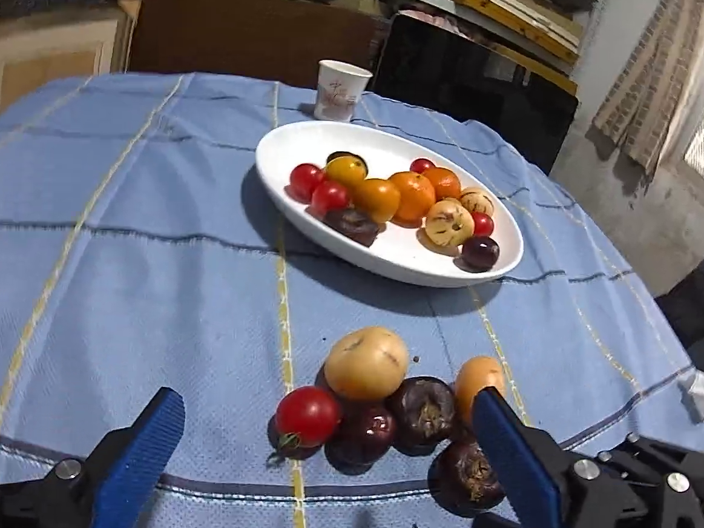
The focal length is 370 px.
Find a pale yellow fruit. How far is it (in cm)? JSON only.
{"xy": [365, 363], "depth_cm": 17.3}
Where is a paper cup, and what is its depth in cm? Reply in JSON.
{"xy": [339, 90], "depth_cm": 44.6}
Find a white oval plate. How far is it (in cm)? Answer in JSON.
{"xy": [512, 246], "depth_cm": 30.7}
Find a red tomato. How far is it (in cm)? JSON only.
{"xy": [309, 415], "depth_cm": 15.7}
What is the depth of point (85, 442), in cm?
13.7
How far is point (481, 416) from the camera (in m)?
0.104
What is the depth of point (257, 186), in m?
0.319
